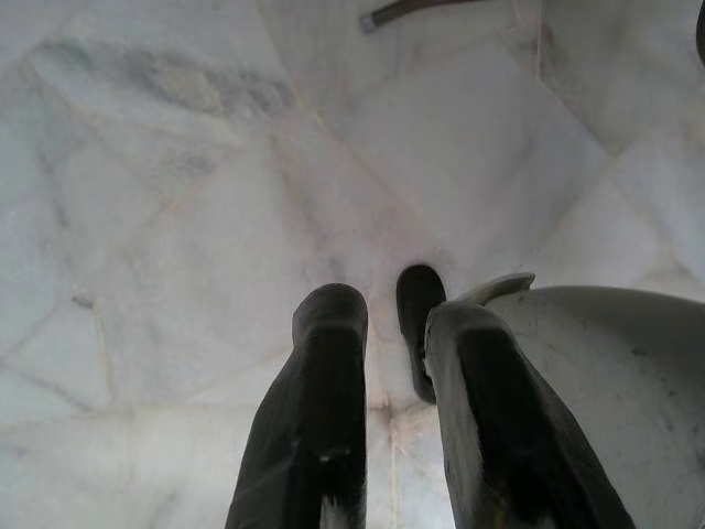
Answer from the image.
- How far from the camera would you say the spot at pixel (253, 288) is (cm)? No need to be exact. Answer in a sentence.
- The spot at pixel (253, 288) lies at roughly 67 centimeters from the camera.
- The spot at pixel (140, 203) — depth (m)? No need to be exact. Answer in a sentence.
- The z-distance from the camera to the spot at pixel (140, 203) is 0.67 meters.
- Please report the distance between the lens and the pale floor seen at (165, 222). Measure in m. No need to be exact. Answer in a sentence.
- The pale floor seen at (165, 222) sits 0.67 meters from the camera.
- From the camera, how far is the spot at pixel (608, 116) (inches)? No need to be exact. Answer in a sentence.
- Relative to the camera, the spot at pixel (608, 116) sits at a depth of 27 inches.
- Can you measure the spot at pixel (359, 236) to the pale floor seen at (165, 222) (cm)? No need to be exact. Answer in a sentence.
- The spot at pixel (359, 236) and the pale floor seen at (165, 222) sit about 29 centimeters from each other.
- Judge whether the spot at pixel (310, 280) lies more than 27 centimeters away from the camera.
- yes
